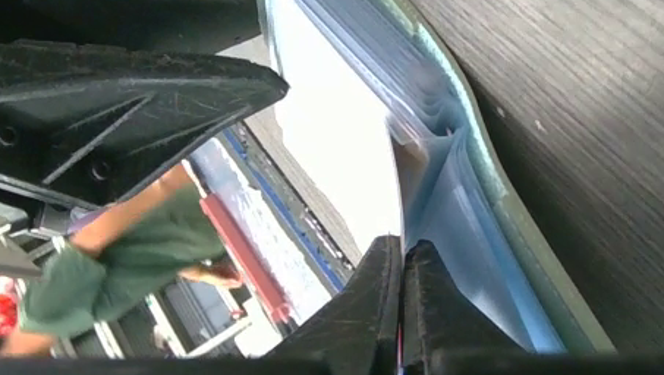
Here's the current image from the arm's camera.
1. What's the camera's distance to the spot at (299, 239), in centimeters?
About 46 centimeters.
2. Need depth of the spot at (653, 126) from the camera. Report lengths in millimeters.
About 91 millimeters.
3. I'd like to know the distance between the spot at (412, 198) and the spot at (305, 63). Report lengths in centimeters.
About 6 centimeters.
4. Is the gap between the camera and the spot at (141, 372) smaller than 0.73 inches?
No.
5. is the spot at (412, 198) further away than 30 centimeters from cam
No.
